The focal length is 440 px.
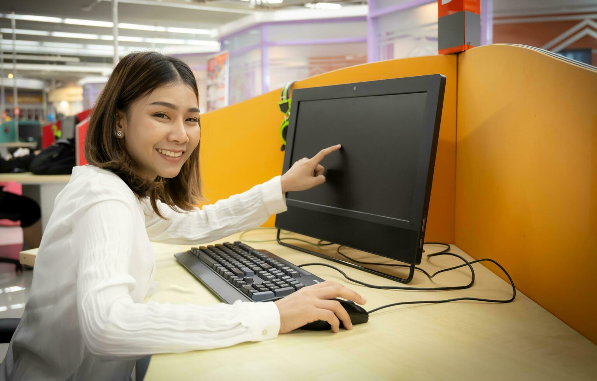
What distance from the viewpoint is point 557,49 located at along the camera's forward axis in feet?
14.3

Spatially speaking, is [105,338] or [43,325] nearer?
[105,338]

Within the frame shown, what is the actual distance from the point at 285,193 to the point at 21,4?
26.4 feet

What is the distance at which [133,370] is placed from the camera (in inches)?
46.1

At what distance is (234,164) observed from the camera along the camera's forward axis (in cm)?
151

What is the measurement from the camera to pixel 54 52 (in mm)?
11633

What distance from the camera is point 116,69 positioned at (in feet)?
2.80

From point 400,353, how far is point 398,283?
298mm

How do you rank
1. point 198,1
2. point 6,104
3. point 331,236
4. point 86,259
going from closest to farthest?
point 86,259
point 331,236
point 198,1
point 6,104

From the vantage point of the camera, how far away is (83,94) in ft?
43.8

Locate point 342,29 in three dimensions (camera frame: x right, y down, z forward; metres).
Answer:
(0.69, -2.54, 6.95)

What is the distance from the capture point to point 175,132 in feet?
2.70

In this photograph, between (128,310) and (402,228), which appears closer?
(128,310)

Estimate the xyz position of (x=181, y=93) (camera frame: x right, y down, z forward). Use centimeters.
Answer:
(-22, -18, 83)

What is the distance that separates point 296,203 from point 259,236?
7.8 inches

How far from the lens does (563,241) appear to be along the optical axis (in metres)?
0.64

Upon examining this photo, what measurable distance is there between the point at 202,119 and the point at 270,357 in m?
1.17

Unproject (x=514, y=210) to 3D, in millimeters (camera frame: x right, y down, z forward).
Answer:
(396, 37, 809)

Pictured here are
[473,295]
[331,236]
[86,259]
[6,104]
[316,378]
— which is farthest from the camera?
[6,104]

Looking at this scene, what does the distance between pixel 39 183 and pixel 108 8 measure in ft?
19.3

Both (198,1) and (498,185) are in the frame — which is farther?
(198,1)

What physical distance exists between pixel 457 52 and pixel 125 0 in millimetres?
7437

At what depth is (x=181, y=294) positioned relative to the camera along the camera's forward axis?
81cm
